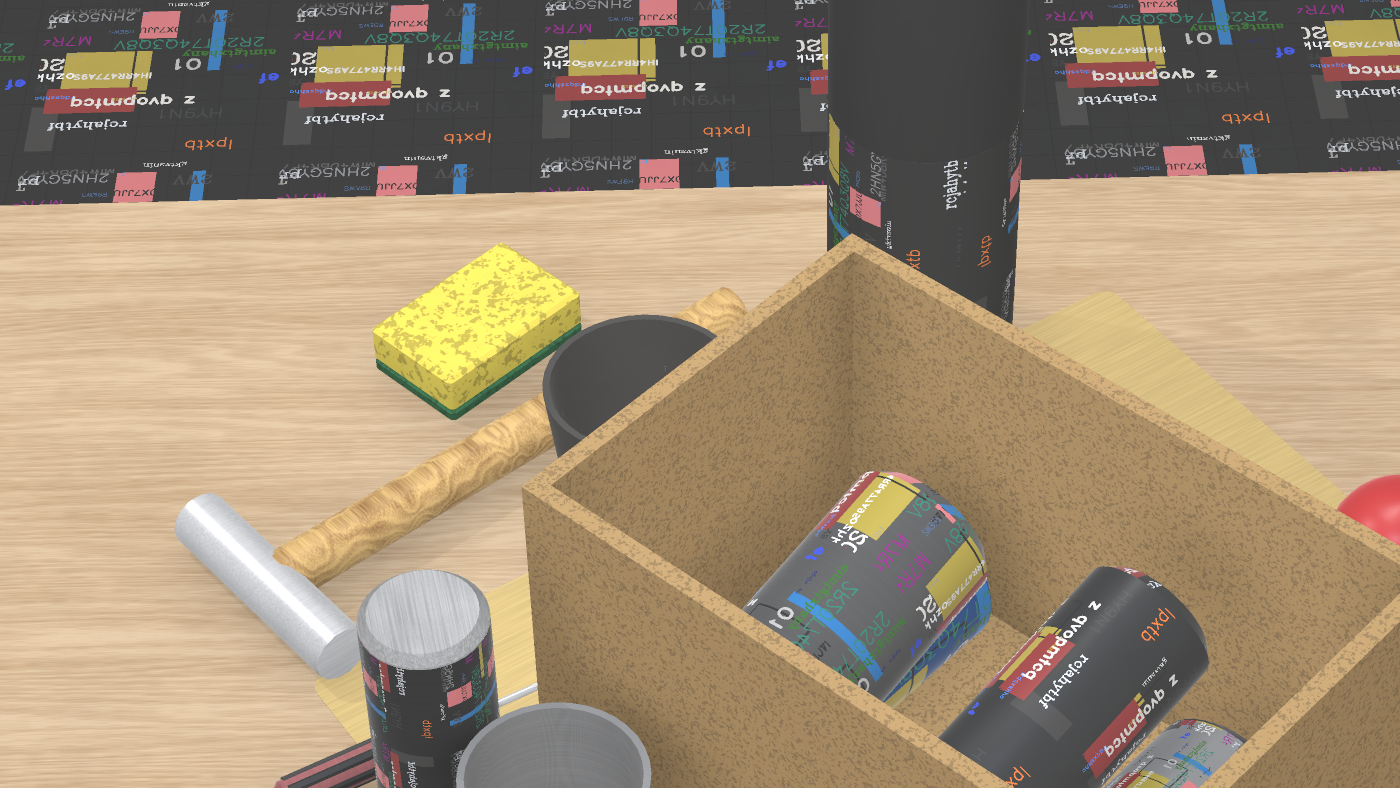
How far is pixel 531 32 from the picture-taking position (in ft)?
10.704

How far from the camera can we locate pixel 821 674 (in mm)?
1329

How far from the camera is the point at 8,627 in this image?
1587 millimetres

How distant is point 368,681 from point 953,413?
0.919 feet

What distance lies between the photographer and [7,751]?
1535 mm

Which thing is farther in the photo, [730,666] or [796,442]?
[796,442]

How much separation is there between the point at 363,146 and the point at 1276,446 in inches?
63.82

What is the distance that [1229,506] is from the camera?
1417 millimetres

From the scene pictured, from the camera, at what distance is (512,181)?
3112 mm

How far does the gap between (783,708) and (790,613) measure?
2.29 inches

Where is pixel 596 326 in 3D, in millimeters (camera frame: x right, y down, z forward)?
(-45, -29, 1554)

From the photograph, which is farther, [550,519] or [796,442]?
[796,442]

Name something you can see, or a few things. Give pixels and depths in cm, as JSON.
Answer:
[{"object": "jar", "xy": [875, 580], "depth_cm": 140.9}, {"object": "sponge", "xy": [477, 331], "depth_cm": 168.0}]

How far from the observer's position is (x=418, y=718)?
55.52 inches

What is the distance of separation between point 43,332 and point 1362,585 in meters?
0.677

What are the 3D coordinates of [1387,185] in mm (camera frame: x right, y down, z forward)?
(344, -104, 1783)

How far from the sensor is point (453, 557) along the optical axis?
1612 mm

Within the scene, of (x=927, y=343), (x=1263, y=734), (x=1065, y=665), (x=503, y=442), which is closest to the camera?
(x=1263, y=734)
